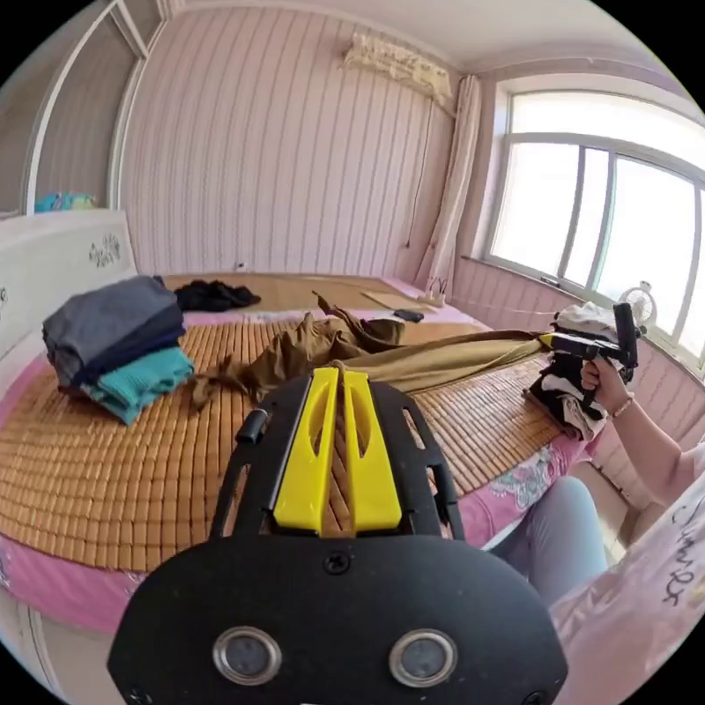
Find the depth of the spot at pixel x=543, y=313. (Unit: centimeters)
153.8 centimeters, roughly.

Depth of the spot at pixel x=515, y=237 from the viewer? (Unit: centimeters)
I'd estimate 186.0 centimeters.

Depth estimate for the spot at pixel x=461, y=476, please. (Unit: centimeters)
43.9 centimeters, roughly.

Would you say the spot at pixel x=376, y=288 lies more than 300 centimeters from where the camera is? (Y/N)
N.

